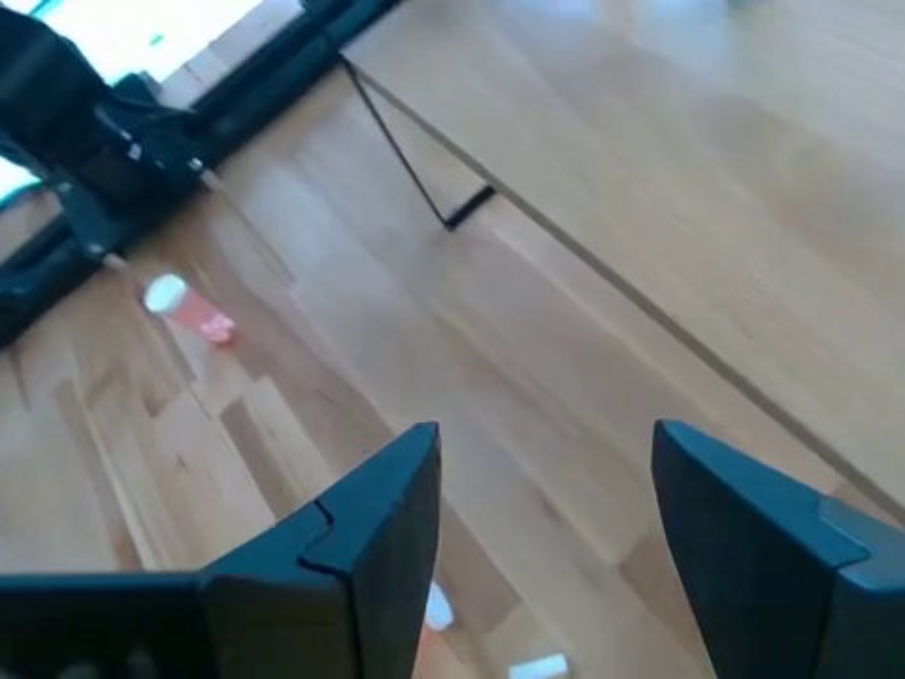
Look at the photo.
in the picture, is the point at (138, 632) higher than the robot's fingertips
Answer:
no
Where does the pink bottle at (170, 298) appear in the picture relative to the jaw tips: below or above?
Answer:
above
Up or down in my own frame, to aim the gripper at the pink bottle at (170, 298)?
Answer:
down
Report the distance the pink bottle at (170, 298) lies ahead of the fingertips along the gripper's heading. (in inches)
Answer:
11.1 in
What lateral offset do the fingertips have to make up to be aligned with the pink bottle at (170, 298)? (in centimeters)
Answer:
left: 22.5 cm
